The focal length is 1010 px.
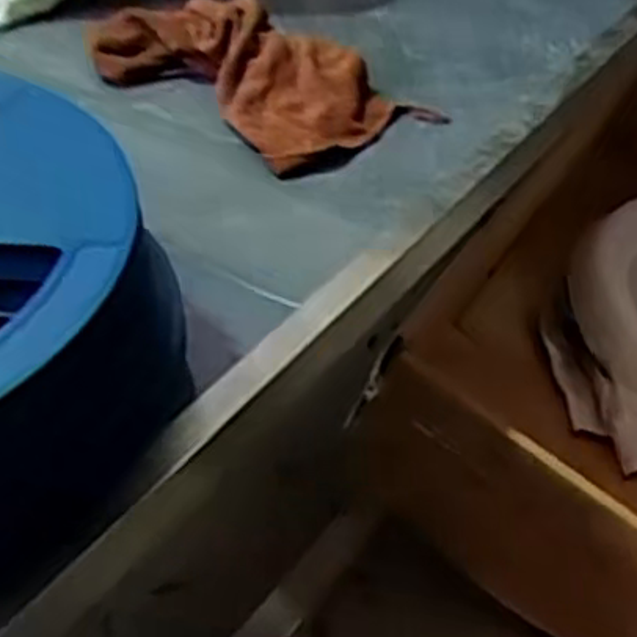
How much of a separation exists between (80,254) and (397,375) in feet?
1.158

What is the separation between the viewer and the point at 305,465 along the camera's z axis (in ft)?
3.002

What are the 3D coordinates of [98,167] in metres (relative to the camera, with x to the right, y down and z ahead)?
(-0.110, -0.076, 0.534)

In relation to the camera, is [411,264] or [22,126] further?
[411,264]

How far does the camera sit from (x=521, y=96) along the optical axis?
0.817 metres

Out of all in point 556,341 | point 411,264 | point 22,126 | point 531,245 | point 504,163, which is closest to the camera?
point 22,126

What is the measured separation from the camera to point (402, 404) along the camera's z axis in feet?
2.635

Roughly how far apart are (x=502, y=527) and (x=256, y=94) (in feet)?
1.311

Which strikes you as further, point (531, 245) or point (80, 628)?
point (531, 245)

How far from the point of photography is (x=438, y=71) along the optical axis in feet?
2.802

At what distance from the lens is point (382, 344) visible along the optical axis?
2.696ft

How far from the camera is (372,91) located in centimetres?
80.5

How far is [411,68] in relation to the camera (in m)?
0.854

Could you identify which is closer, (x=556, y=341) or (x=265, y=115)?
(x=265, y=115)

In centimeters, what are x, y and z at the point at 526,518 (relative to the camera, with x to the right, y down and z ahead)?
(17.0, 16.4, 80.2)

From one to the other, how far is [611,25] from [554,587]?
1.639 feet

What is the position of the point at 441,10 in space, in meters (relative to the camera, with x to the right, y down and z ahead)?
(0.110, -0.272, 0.907)

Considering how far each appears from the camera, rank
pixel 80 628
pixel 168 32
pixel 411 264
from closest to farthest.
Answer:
pixel 411 264
pixel 168 32
pixel 80 628

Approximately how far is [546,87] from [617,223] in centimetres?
35.7

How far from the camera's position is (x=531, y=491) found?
77.6 centimetres

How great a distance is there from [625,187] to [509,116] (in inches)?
15.77

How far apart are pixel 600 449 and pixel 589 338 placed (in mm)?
132

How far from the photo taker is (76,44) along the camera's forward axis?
0.896 m
